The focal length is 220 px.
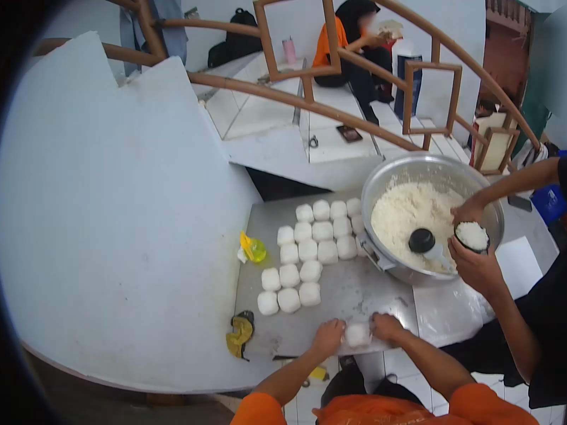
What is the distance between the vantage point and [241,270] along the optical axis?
2.973ft

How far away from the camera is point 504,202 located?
0.638 m

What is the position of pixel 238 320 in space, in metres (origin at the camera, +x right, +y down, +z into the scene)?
(-0.184, 0.397, 0.737)

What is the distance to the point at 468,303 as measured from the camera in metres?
0.490

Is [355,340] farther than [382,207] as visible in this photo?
No

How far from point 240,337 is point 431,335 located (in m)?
0.665

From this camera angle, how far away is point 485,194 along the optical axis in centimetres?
42.8

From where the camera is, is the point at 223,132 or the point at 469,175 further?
the point at 223,132

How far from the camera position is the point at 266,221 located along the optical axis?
983 mm

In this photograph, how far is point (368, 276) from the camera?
2.377 feet

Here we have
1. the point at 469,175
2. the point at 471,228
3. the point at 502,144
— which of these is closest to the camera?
the point at 471,228

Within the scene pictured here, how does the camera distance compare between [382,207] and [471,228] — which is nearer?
[471,228]

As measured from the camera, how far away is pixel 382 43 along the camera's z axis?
3.406 ft

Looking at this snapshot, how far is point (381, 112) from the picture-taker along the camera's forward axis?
1.282m

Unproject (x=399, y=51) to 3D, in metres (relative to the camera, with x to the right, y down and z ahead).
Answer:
(0.801, -1.250, 1.134)

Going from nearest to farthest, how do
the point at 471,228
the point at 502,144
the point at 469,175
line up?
the point at 471,228 → the point at 469,175 → the point at 502,144

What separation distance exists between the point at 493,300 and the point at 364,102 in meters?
1.340

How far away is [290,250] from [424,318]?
1.833 feet

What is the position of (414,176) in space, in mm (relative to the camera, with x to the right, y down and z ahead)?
(500, -142, 723)

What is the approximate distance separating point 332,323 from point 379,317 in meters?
0.144

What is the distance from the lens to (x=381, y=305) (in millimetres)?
640

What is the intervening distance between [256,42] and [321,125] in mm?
631

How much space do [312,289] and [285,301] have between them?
0.339 feet
